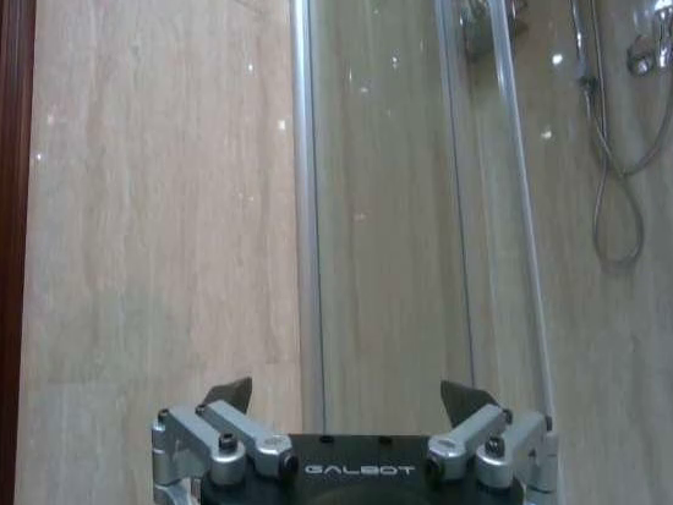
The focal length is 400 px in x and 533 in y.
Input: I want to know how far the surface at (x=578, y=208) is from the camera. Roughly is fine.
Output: 128 cm.
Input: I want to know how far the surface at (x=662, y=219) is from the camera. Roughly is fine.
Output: 113 cm.
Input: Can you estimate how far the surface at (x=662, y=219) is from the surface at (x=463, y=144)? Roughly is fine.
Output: 84 cm.
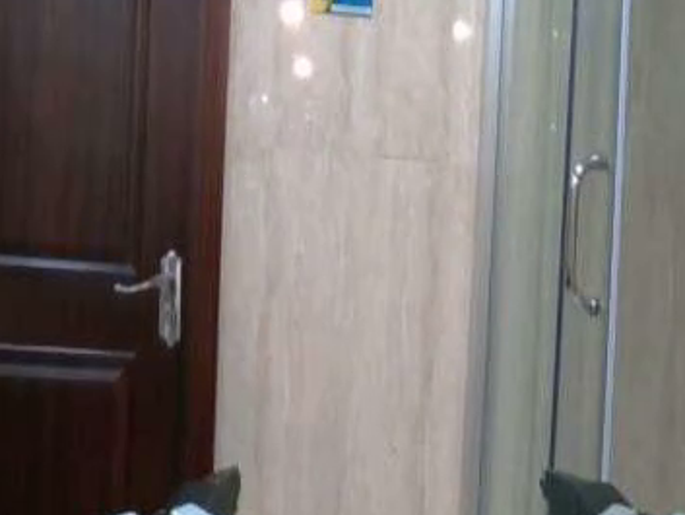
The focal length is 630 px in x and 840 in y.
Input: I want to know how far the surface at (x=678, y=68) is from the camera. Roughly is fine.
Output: 132 cm.
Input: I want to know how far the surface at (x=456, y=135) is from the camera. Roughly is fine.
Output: 128 cm.
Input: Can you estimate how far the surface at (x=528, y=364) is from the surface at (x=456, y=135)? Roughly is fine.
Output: 38 cm.
